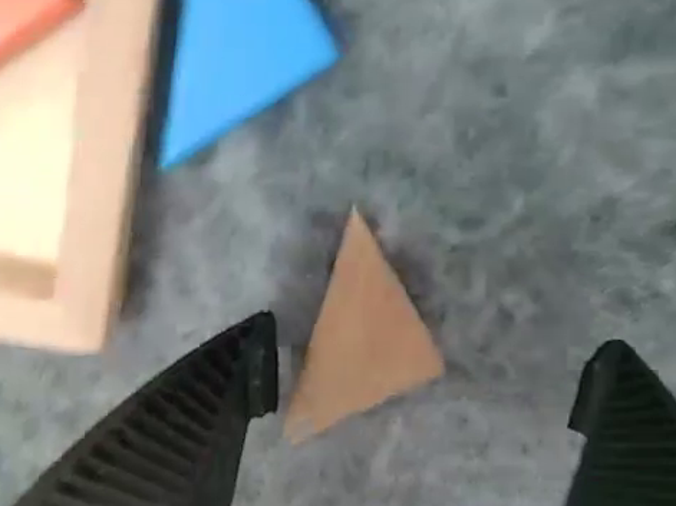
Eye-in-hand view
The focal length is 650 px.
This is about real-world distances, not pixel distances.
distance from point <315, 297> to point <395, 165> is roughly 0.030 m
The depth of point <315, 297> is 0.125 m.
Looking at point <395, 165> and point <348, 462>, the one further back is point <348, 462>.
